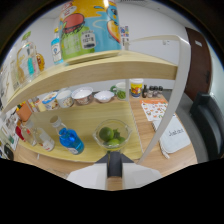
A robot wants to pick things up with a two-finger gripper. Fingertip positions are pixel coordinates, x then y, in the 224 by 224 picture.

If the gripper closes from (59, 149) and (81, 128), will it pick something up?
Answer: No

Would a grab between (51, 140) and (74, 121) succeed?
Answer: Yes

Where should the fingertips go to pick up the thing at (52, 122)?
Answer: [[52, 144], [73, 119]]

